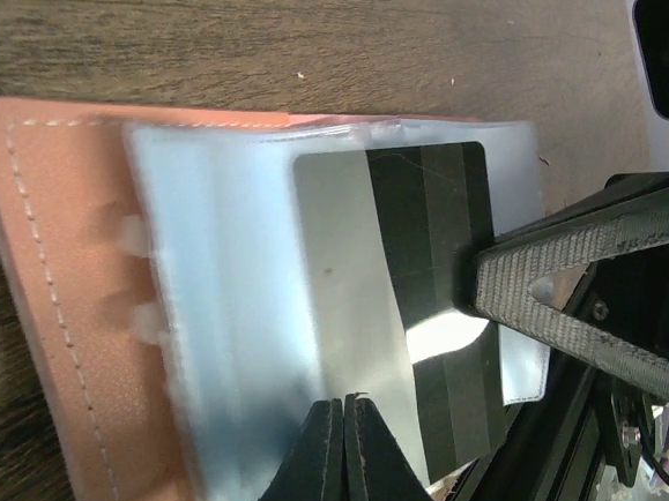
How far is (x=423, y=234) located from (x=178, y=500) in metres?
0.078

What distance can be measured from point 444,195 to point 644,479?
1.018 ft

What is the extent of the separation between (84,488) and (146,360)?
2.0cm

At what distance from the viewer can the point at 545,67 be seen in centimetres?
24.9

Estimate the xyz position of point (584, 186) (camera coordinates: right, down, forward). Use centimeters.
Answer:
(15.7, -4.0, 28.2)

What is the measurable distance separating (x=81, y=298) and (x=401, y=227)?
0.070 metres

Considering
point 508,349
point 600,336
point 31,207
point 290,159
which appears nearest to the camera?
point 31,207

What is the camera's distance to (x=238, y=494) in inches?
3.18

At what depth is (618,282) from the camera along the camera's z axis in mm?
139

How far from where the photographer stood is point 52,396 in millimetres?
64

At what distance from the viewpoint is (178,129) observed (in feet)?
0.247

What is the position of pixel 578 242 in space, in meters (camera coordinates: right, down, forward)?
(0.061, -0.002, 0.112)

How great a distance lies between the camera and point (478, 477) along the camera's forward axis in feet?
0.566

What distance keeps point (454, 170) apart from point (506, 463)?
0.133m

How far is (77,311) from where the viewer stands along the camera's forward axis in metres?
0.066

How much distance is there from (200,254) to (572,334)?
94mm

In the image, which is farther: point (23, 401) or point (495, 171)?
point (495, 171)

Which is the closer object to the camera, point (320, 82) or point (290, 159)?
point (290, 159)

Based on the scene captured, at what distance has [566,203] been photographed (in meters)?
0.253

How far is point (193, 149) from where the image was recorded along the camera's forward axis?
3.00 inches

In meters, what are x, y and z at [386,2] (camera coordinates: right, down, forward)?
(0.016, -0.076, 0.140)

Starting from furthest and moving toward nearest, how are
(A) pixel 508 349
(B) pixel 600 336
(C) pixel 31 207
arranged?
1. (A) pixel 508 349
2. (B) pixel 600 336
3. (C) pixel 31 207

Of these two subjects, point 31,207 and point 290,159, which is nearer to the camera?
point 31,207
